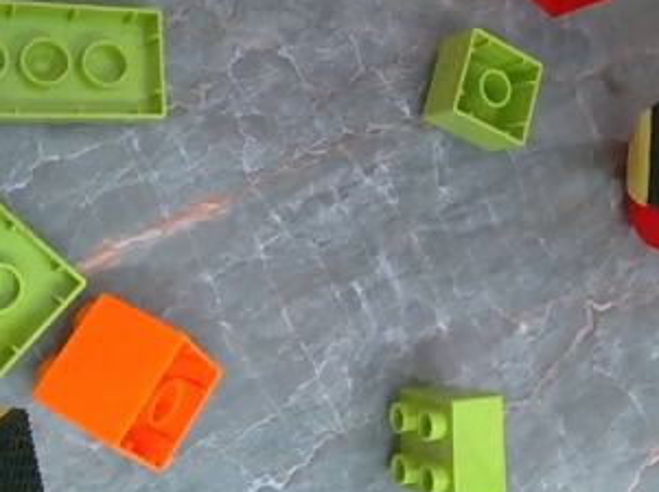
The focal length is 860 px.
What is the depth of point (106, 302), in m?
0.228
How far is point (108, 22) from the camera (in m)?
0.242
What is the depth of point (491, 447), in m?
0.262
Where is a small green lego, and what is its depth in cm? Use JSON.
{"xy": [447, 444], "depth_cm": 25.7}
